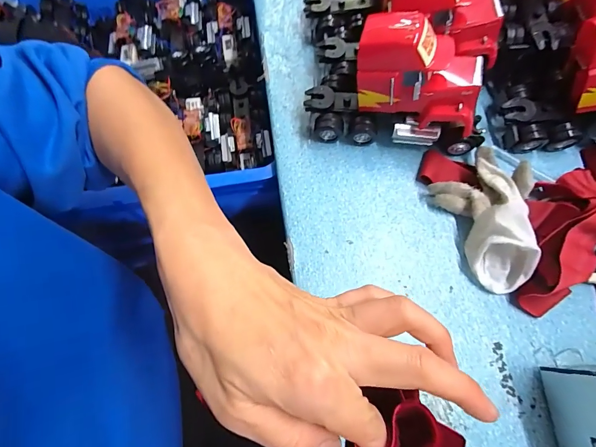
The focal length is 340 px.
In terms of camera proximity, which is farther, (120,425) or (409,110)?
(409,110)

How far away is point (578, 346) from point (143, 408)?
413mm

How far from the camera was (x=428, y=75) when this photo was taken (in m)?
0.319

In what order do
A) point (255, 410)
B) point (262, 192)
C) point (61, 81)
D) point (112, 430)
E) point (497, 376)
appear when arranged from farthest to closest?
point (262, 192)
point (497, 376)
point (112, 430)
point (61, 81)
point (255, 410)

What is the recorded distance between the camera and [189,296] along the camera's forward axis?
0.509 feet

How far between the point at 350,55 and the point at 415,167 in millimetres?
155

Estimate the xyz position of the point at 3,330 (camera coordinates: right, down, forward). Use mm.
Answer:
(-181, 66, 205)

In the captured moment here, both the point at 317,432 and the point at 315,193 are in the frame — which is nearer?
the point at 317,432

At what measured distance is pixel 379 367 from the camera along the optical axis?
0.150m

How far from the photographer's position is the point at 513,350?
327 mm

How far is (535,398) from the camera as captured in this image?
0.313 meters

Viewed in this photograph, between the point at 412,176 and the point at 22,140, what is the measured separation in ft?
1.141

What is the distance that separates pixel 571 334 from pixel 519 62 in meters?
0.313

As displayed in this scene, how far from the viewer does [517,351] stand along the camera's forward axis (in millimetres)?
327

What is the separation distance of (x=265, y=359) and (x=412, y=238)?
264 millimetres

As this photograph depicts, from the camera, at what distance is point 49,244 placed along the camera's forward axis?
0.754 ft

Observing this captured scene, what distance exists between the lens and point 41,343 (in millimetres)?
228

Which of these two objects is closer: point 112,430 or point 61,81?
point 61,81

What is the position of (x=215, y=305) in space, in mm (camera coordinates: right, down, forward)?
(-37, 37, 151)

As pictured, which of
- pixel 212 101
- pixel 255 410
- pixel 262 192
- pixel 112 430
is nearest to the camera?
pixel 255 410

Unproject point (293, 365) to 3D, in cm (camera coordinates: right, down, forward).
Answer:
(-0.2, 5.8, 13.8)

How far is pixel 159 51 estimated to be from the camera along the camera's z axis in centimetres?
58.9
